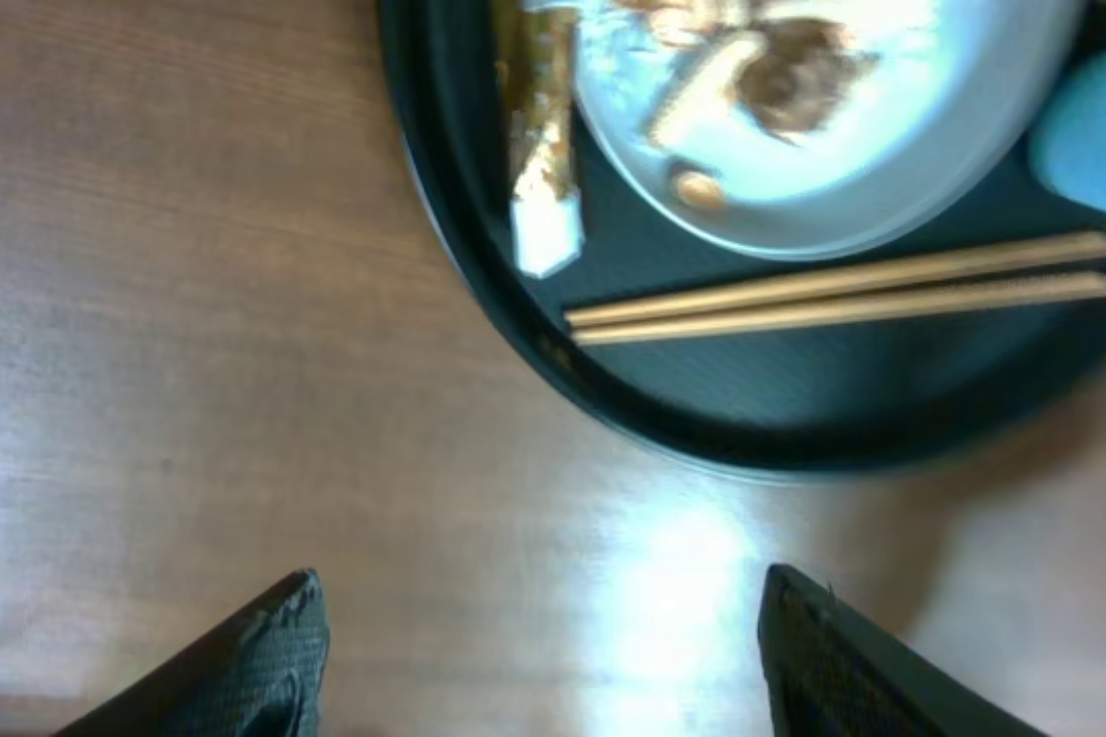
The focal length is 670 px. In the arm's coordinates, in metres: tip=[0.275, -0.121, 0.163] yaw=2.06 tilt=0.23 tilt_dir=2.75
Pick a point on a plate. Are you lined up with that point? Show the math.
Plate: pixel (830, 195)
Where the gripper would land: (465, 323)
Error right in the picture: about 0.142 m
Error up in the picture: about 0.049 m
Picture right, in the arm's axes = (cos(yaw), sin(yaw)) = (cos(2.06), sin(2.06)) = (-0.470, 0.883)
Picture up, in the arm's axes = (-sin(yaw), cos(yaw)) = (-0.883, -0.470)
Move = error right * picture right + error up * picture up = 0.142 * (-0.470, 0.883) + 0.049 * (-0.883, -0.470) = (-0.110, 0.102) m
Target = tip + move = (0.275, -0.121) + (-0.110, 0.102) = (0.165, -0.019) m
Distance to move = sqrt((-0.110)^2 + 0.102^2) = 0.150 m
Lined up (within 0.02 m)? 0.150 >= 0.02, so no
